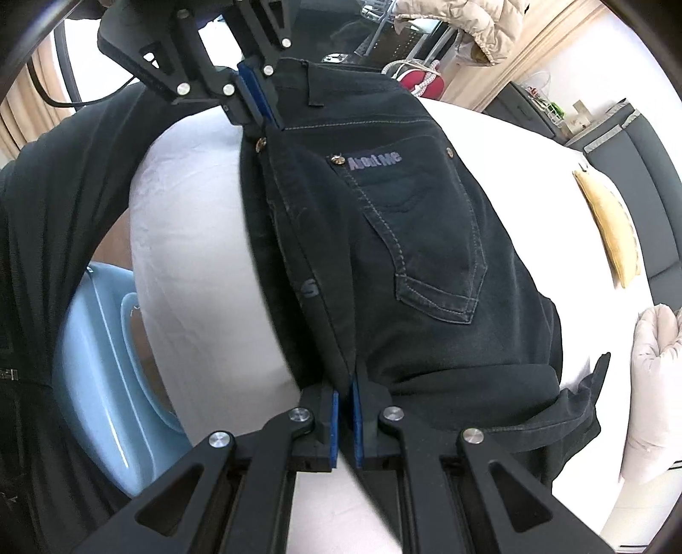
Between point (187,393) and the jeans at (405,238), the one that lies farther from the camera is the jeans at (405,238).
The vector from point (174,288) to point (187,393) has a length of 2.1 inches.
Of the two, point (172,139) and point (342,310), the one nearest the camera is point (342,310).
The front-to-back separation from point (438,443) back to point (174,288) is 1.9 inches.
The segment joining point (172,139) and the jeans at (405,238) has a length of 7.1 inches.
